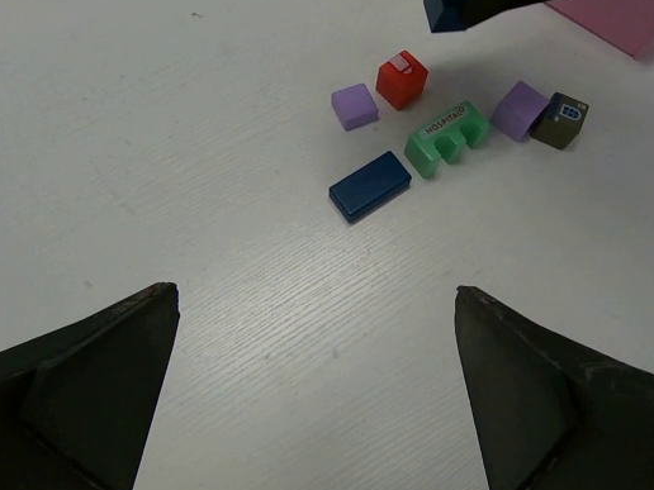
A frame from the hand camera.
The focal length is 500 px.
1. As the wrist camera sees it, which direction, right or left, takes the gripper away from contact with the green block at column 460, row 127?
1) left 2) right
1)
2. If the camera wanted to lean toward the green block at column 460, row 127, which way would it lean, right or left?
1) right 2) left
1)
